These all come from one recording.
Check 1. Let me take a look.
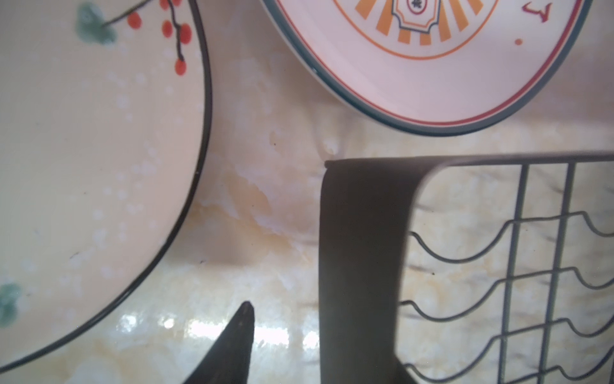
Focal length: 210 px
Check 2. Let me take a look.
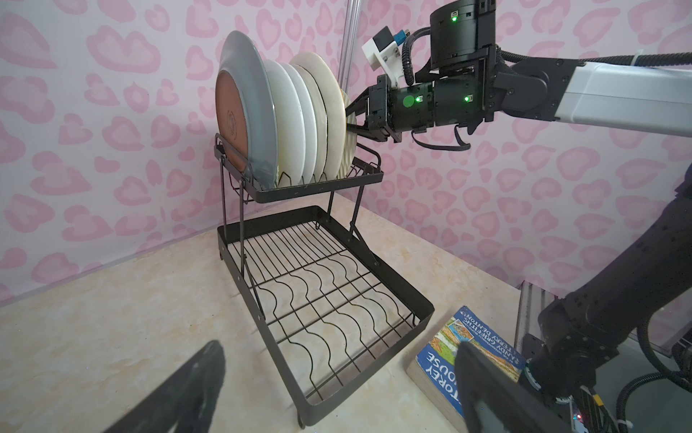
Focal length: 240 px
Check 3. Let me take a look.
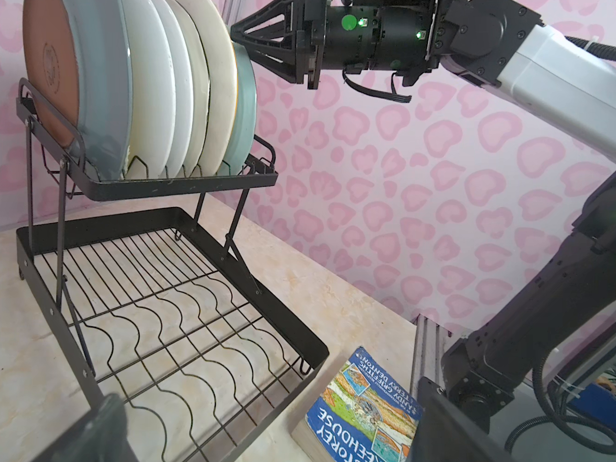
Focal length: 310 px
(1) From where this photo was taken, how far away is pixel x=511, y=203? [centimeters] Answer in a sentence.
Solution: The z-distance from the camera to pixel x=511, y=203 is 69.5 cm.
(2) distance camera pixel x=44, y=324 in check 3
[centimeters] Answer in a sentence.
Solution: Pixel x=44, y=324 in check 3 sits 37.3 cm from the camera.
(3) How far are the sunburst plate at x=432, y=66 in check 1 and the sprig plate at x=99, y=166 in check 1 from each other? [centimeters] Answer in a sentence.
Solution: The distance of the sunburst plate at x=432, y=66 in check 1 from the sprig plate at x=99, y=166 in check 1 is about 17.1 cm.
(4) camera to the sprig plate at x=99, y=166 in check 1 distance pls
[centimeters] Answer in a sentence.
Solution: The sprig plate at x=99, y=166 in check 1 lies at roughly 9.0 cm from the camera.
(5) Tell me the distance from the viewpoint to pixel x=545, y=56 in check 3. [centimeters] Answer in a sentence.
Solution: The z-distance from the camera to pixel x=545, y=56 in check 3 is 30.3 cm.
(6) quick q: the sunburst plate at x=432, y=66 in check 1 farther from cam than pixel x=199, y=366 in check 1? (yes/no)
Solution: Yes
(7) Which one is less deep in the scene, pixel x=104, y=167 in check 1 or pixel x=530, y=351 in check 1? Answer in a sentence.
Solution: In the comparison between pixel x=104, y=167 in check 1 and pixel x=530, y=351 in check 1, the closer to the camera is pixel x=104, y=167 in check 1.
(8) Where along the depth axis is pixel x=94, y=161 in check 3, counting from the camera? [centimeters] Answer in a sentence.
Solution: Pixel x=94, y=161 in check 3 has a depth from the camera of 25.1 cm.
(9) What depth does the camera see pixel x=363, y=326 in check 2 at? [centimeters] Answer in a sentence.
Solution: Along the camera's viewing axis, pixel x=363, y=326 in check 2 is 45.5 cm out.
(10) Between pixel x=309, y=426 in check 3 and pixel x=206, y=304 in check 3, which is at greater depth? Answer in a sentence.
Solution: Between pixel x=309, y=426 in check 3 and pixel x=206, y=304 in check 3, the more distant from the lens is pixel x=206, y=304 in check 3.
